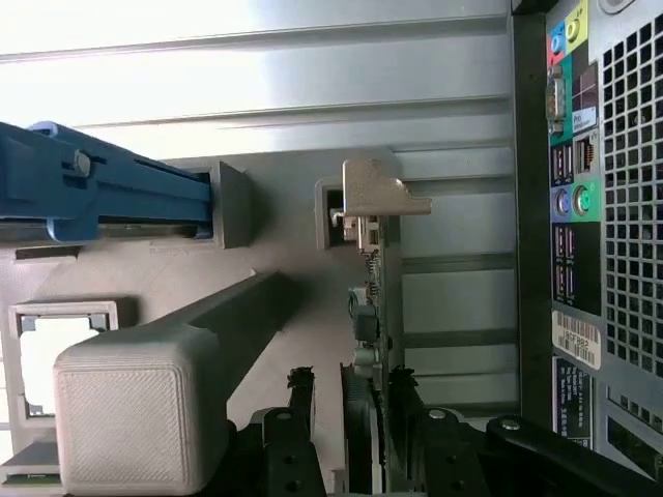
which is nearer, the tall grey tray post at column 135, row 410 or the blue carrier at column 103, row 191 tall grey tray post
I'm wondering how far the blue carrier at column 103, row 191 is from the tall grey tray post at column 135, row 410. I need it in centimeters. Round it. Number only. 5
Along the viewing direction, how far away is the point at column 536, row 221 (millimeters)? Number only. 191
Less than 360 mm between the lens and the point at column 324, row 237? yes
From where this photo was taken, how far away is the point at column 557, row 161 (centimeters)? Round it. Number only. 18
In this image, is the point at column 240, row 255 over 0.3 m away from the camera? no
